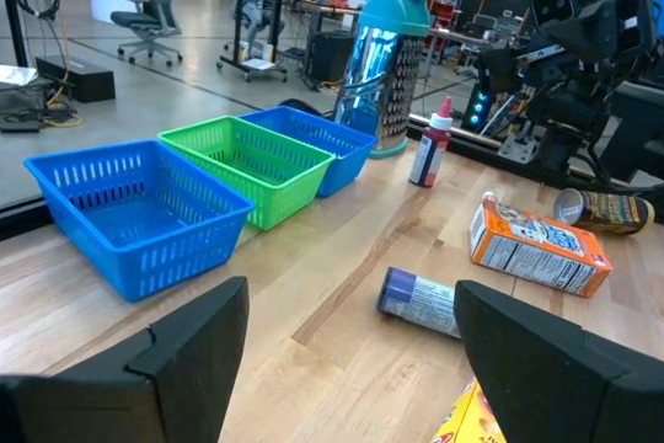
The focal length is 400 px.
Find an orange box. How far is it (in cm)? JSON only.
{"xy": [525, 245], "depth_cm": 42.8}
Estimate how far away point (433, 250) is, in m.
0.467
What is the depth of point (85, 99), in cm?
263.6
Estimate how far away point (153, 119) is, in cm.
247.0
